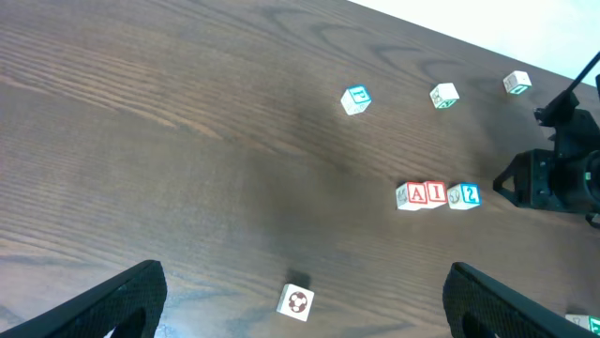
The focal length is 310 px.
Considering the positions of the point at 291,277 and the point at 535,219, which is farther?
the point at 535,219

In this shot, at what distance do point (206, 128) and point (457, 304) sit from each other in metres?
0.38

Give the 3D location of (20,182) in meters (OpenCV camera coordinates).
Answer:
(-0.312, 0.015, 0.333)

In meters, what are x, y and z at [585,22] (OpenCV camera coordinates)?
(0.514, -0.267, 0.549)

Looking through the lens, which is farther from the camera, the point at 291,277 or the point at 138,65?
the point at 138,65

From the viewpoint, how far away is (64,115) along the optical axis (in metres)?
0.37

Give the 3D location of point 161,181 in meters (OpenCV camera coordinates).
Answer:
(-0.171, 0.015, 0.369)

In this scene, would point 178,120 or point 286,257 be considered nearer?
point 286,257

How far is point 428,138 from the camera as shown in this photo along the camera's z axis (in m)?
0.49

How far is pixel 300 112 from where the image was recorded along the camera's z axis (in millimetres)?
452

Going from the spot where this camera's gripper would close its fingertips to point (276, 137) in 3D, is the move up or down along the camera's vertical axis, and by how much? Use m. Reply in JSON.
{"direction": "up", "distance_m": 0.078}

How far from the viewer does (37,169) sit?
342 millimetres

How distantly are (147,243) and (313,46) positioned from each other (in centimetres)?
38.4

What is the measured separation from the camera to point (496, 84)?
0.58m

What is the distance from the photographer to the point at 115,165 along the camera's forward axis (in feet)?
1.19

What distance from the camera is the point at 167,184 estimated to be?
37.0 cm

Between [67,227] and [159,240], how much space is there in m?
0.10

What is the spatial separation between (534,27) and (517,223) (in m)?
0.38

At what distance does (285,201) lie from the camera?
0.40m

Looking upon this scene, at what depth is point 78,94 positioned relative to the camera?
38.5 cm

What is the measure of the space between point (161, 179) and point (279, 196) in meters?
0.15

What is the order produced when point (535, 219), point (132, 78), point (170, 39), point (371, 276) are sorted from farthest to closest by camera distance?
point (535, 219)
point (170, 39)
point (132, 78)
point (371, 276)

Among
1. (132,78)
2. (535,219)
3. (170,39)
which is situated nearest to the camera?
(132,78)

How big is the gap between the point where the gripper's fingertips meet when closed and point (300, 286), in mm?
286

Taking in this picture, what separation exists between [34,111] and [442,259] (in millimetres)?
554

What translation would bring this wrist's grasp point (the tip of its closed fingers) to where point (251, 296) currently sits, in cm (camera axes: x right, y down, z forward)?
(-5.7, 11.0, 25.0)

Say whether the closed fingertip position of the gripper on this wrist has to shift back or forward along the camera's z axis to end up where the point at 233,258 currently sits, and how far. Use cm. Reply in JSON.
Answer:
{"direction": "forward", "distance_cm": 26.0}
